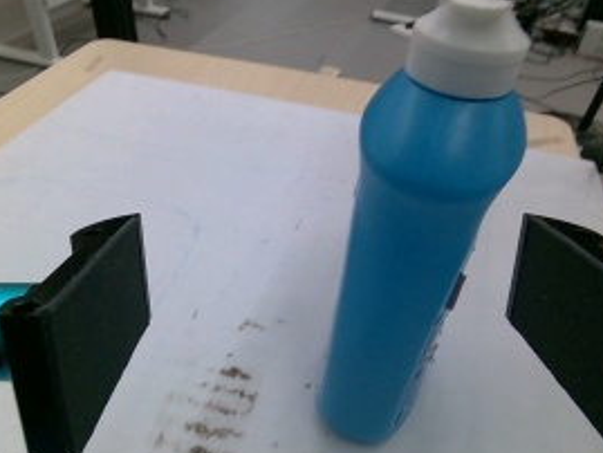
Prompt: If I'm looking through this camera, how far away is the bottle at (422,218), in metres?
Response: Somewhere near 0.15 metres.

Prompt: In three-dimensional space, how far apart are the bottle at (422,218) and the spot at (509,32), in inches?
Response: Straight line: 2 inches.

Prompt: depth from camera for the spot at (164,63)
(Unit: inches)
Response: The spot at (164,63) sits about 22 inches away.

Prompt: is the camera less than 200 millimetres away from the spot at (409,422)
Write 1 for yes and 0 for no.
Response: 0

